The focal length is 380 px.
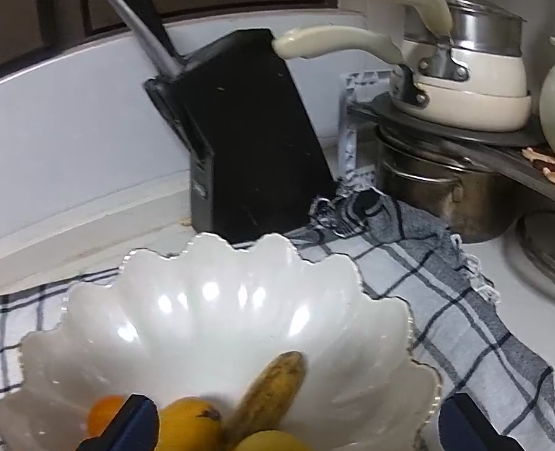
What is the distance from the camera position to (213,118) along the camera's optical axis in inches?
13.61

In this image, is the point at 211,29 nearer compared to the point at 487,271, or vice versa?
the point at 487,271

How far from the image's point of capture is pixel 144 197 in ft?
1.532

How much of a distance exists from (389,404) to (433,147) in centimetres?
27.6

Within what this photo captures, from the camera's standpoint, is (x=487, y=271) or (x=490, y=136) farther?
(x=487, y=271)

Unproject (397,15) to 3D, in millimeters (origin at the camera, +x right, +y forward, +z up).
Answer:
(167, 485, 317)

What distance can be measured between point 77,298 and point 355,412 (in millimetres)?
234

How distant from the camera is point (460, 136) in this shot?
34.4cm

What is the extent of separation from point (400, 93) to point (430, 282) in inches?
8.31

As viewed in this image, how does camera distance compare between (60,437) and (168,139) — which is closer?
(60,437)

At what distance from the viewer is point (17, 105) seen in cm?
35.1

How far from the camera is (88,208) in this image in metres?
0.446

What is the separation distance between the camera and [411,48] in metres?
0.367

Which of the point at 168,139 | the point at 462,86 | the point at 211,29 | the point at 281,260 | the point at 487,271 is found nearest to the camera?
the point at 281,260

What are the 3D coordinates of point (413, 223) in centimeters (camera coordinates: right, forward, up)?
(14.4, 39.0, 0.5)

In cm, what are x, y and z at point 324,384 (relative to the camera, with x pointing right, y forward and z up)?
(3.4, 25.6, -11.3)

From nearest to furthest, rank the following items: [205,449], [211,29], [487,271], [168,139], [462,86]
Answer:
[205,449], [462,86], [487,271], [211,29], [168,139]

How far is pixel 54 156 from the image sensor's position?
40.1 centimetres

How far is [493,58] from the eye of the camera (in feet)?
1.060

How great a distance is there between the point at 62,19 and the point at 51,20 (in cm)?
2.0

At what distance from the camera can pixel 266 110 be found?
366 millimetres

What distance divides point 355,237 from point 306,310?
15.6cm

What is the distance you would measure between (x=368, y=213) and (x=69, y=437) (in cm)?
35.1
